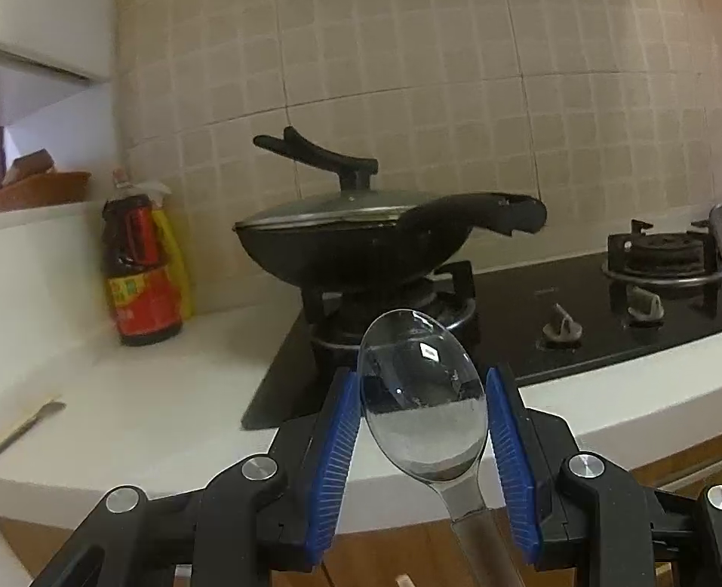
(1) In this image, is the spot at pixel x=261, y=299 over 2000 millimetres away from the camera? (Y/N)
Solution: N
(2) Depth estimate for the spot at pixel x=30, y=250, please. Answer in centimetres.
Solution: 54.2 centimetres
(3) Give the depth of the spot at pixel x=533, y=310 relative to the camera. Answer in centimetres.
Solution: 54.4 centimetres
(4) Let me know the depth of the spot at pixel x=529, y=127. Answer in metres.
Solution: 0.797 metres
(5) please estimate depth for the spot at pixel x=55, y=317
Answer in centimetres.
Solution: 58.7 centimetres
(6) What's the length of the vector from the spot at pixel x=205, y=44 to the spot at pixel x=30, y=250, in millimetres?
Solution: 509 millimetres
